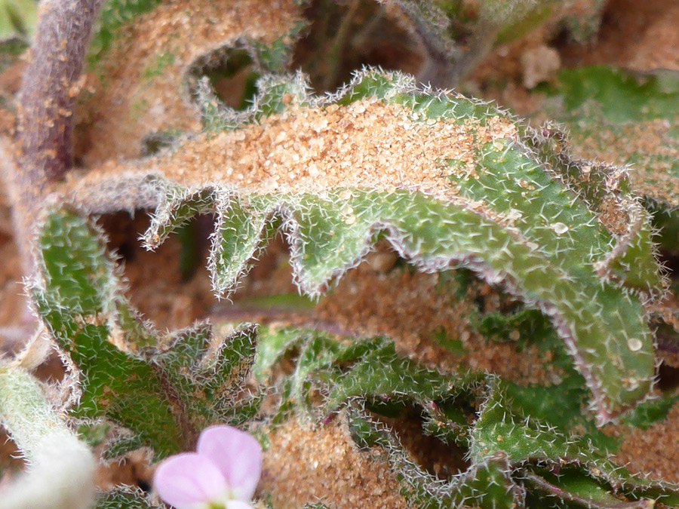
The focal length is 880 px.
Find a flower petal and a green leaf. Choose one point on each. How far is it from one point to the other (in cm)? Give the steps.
Flower petal: pixel (233, 458), depth ≈ 5.1 cm
Green leaf: pixel (134, 364), depth ≈ 6.2 cm
Gap across the image ≈ 0.9 cm
Depth gap = 6.2 - 5.1 = 1.1 cm
Total distance = sqrt(gap across the image^2 + depth gap^2) = sqrt(0.9^2 + 1.1^2) = 1.4 cm
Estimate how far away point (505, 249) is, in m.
0.051
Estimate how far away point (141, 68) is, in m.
0.072
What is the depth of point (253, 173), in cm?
6.3
